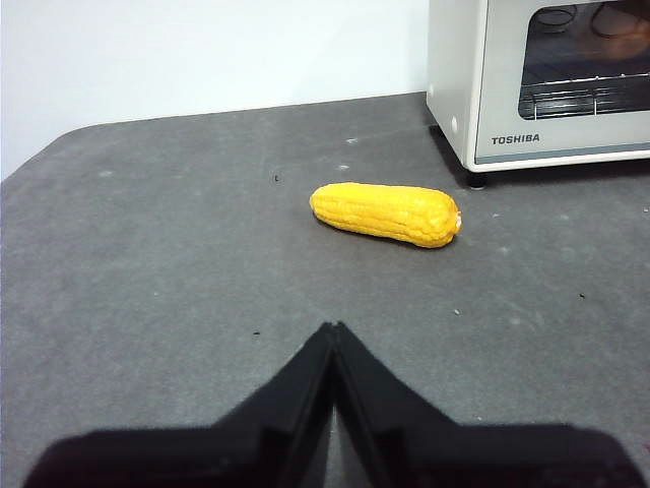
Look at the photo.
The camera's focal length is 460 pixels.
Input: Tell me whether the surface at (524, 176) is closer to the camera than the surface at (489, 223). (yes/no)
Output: No
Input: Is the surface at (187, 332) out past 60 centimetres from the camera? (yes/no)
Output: No
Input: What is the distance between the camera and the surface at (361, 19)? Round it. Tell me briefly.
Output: The depth is 67 centimetres.
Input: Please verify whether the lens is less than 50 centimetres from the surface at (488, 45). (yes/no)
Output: Yes
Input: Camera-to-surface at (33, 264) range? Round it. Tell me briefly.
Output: Looks like 40 centimetres.
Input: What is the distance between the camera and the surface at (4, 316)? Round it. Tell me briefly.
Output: Depth: 34 centimetres.
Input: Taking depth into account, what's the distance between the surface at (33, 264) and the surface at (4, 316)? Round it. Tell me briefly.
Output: 7 centimetres or so.
